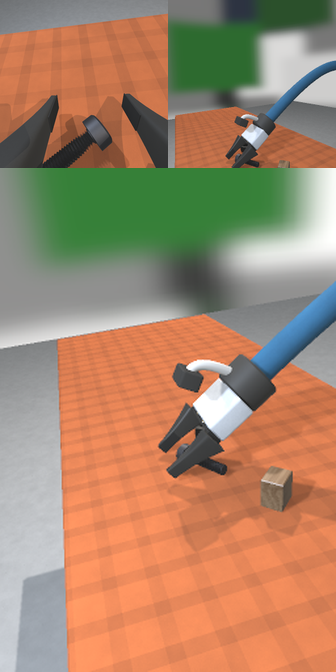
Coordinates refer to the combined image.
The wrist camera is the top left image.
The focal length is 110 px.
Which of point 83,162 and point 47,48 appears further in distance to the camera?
point 47,48

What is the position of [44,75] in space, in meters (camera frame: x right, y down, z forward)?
(-0.058, -0.013, 0.152)

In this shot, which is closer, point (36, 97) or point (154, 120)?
point (154, 120)

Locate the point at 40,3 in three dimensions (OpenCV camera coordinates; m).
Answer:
(-0.791, -1.464, 1.892)

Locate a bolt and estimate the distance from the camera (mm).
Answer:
[81,144], 93 mm

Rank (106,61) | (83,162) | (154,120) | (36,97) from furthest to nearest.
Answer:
1. (106,61)
2. (36,97)
3. (83,162)
4. (154,120)

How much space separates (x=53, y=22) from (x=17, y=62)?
5.723ft

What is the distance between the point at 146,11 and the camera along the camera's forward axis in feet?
5.30

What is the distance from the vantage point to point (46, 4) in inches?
73.15

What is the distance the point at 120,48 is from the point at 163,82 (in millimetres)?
77

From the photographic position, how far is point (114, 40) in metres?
0.18

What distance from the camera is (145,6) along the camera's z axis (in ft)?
5.51

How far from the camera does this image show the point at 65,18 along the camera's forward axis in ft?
5.37

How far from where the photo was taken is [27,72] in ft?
0.51

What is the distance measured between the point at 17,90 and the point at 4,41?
11.5cm

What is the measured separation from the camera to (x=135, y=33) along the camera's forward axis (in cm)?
18.2

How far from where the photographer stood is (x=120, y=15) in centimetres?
159.9

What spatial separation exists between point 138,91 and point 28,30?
186.0 centimetres
